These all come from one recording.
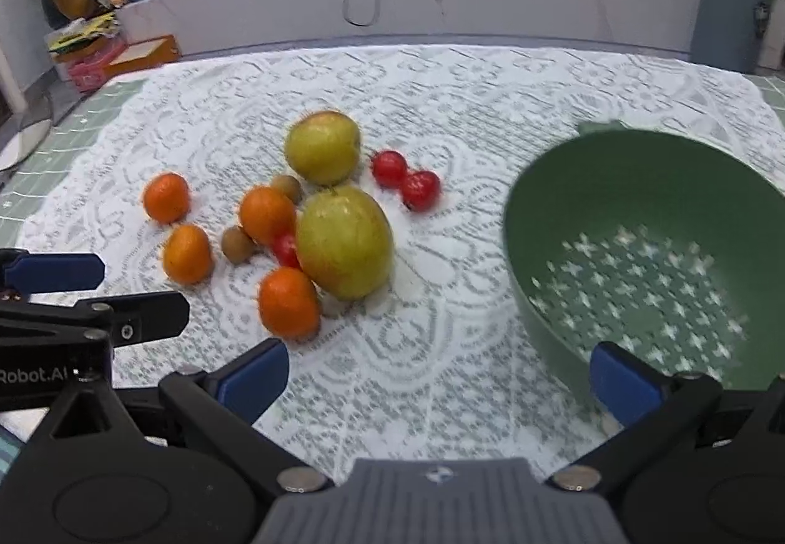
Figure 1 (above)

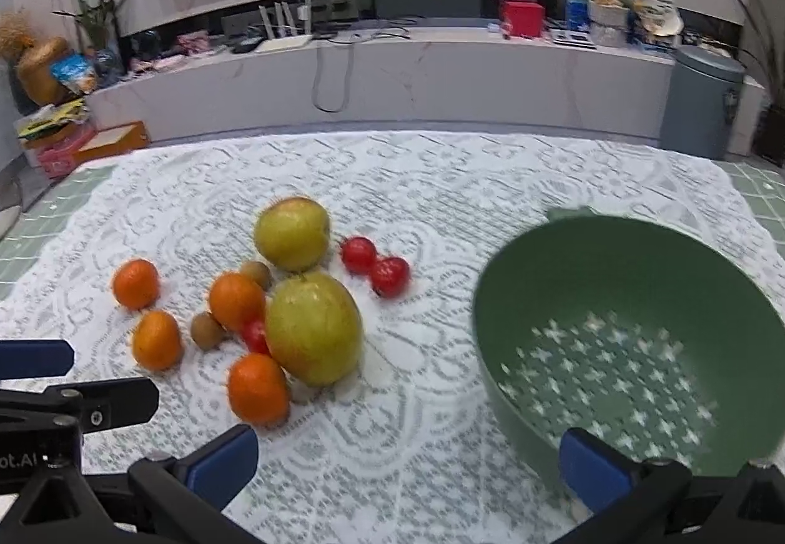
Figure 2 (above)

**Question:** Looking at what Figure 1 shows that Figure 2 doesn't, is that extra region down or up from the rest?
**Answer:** Down

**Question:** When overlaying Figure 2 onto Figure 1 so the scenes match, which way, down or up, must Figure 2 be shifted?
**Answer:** Up

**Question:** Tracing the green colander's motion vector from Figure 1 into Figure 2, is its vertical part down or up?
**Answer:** Down

